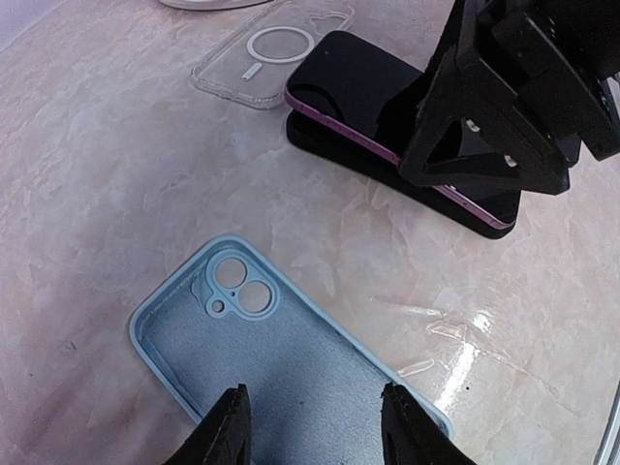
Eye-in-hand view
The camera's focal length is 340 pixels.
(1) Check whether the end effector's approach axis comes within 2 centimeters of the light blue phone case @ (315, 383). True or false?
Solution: False.
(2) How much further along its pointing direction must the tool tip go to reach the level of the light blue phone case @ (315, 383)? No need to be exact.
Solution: 4 centimeters.
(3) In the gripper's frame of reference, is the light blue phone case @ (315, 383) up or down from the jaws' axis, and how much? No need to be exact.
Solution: Down by 4 centimeters.
